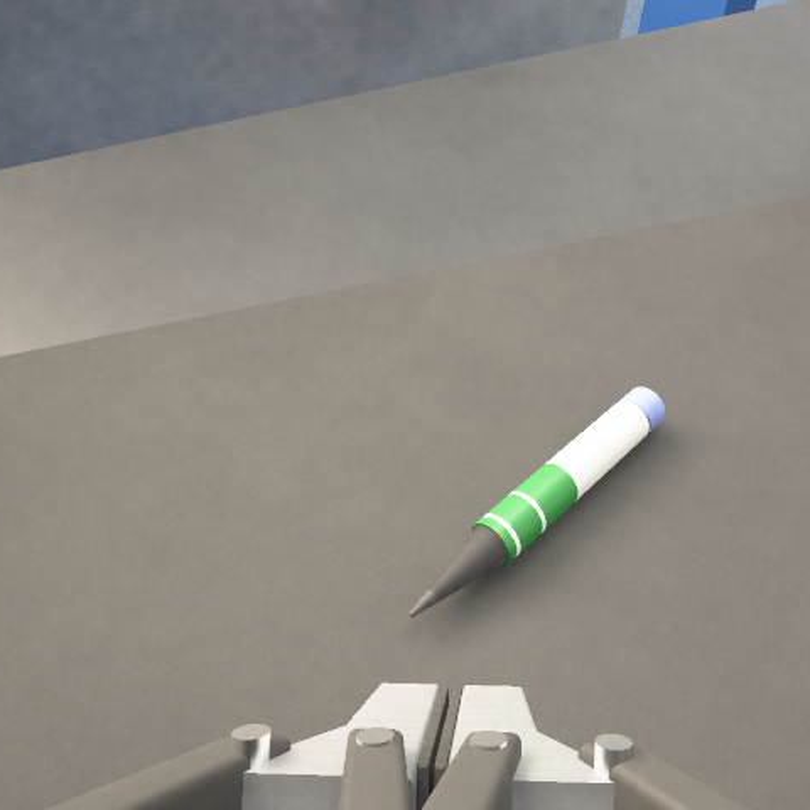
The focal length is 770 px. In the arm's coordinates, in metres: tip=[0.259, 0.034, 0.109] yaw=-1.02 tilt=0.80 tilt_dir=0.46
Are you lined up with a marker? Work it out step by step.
Marker: pixel (547, 493)
Where the gripper would land if lowered vertically: (443, 799)
Gap right in the image ≈ 0.019 m
Gap up in the image ≈ 0.065 m
Image right, in the arm's axes = (cos(yaw), sin(yaw)) = (cos(-1.02), sin(-1.02)) = (0.523, -0.852)
Image up, in the arm's axes = (-sin(yaw), cos(yaw)) = (0.852, 0.523)
Move = gap right * image right + gap up * image up = 0.019 * (0.523, -0.852) + 0.065 * (0.852, 0.523) = (0.065, 0.018) m
Target = tip + move = (0.259, 0.034) + (0.065, 0.018) = (0.324, 0.052) m
Distance to move = sqrt(0.065^2 + 0.018^2) = 0.067 m
Lined up (within 0.02 m)? 0.067 >= 0.02, so no
